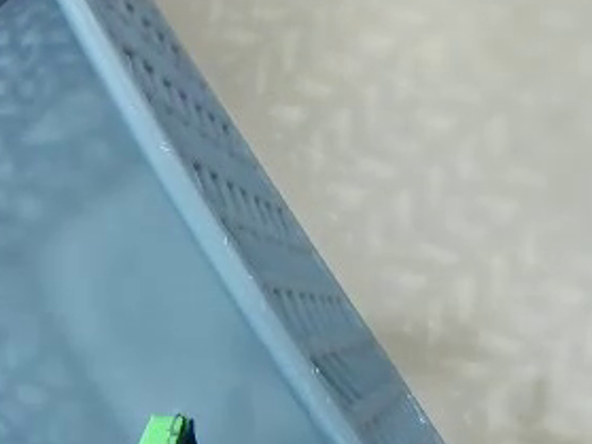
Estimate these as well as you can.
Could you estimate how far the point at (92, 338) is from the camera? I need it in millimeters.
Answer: 273 millimeters.
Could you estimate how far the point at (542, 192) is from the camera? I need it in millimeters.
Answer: 241 millimeters.
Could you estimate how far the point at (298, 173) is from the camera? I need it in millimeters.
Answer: 263 millimeters.
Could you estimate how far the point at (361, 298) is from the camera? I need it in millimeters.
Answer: 253 millimeters.
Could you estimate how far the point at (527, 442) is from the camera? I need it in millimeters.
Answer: 235 millimeters.
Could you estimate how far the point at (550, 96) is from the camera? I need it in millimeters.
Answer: 243 millimeters.
